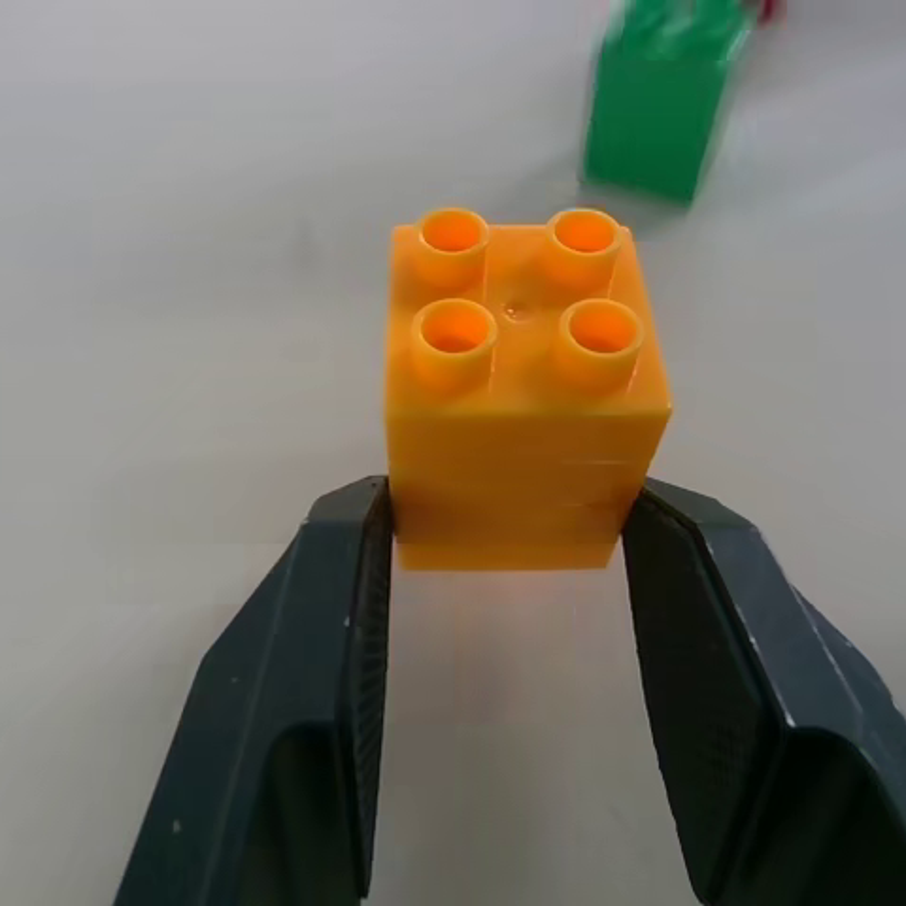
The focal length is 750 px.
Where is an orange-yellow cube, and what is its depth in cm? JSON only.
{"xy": [527, 387], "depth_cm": 8.6}
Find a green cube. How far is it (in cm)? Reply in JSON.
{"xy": [663, 104], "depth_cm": 18.2}
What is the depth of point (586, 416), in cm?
8.3
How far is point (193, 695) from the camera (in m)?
0.063
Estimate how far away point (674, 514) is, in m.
0.087
